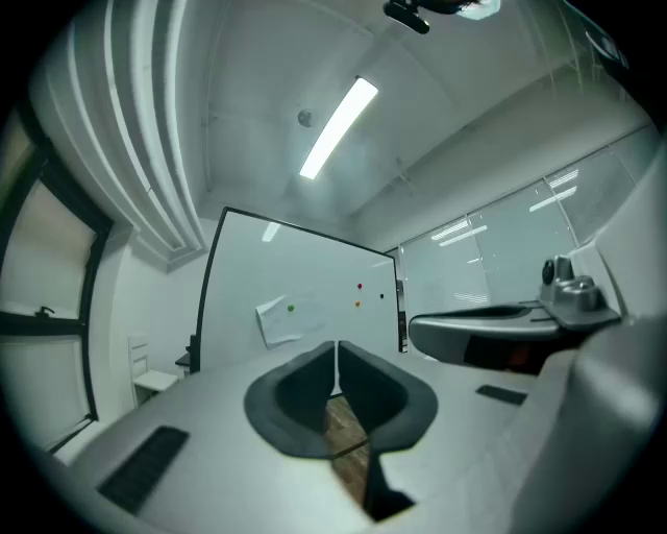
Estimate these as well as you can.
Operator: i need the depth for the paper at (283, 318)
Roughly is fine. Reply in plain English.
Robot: The camera is 0.7 m from the paper at (283, 318).
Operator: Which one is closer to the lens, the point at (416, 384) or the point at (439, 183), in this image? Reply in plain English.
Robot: The point at (416, 384), by the look of it.
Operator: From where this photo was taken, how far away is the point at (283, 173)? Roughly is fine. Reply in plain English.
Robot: 2.2 m or so.
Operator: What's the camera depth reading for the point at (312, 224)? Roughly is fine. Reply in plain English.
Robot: Its depth is about 3.0 m.
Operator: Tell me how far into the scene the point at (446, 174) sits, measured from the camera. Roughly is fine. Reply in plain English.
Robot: It's about 1.8 m away.
